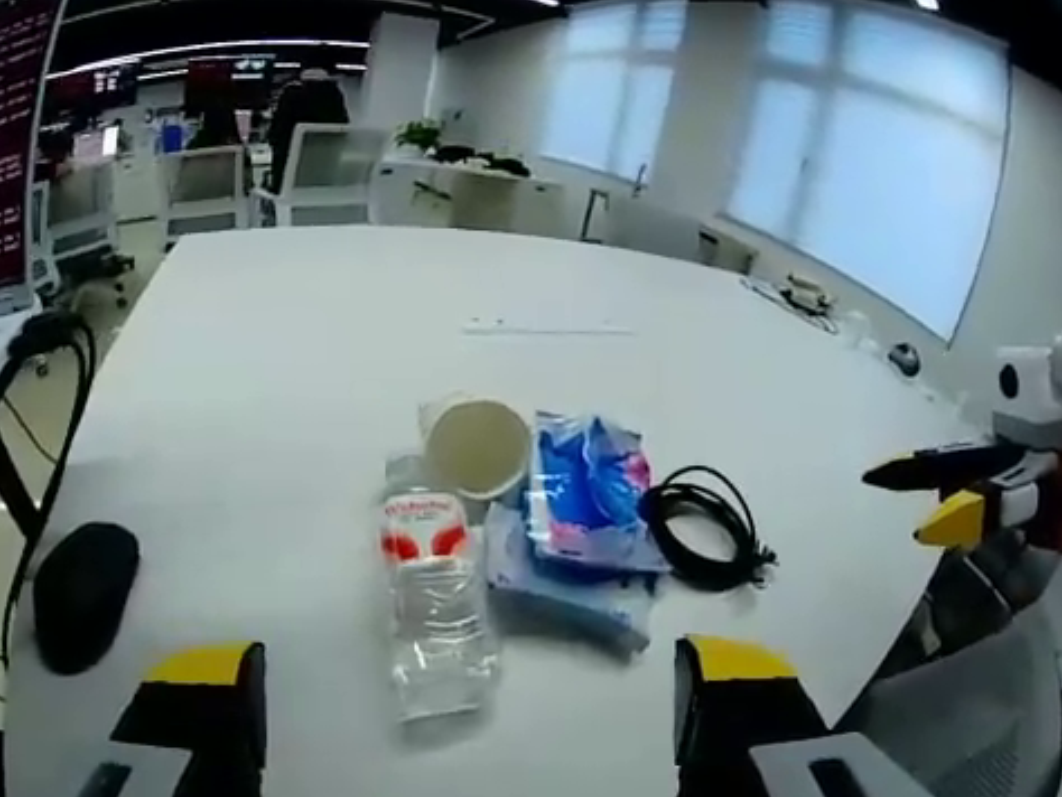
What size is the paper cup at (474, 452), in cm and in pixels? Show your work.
True size: about 6.9 cm
Edge pixels: (474, 397), (474, 500)
Apparent size = 500 - 397 = 103 px
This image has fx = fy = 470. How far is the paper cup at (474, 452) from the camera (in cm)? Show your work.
Depth = focal length * true size / apparent size = 470 * 6.9 / 103 = 31.5 cm
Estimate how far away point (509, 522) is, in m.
0.316
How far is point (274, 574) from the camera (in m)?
0.263
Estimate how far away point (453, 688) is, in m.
0.224
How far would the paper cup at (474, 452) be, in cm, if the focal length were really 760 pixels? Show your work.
Depth = focal length * true size / apparent size = 760 * 6.9 / 103 = 50.9 cm
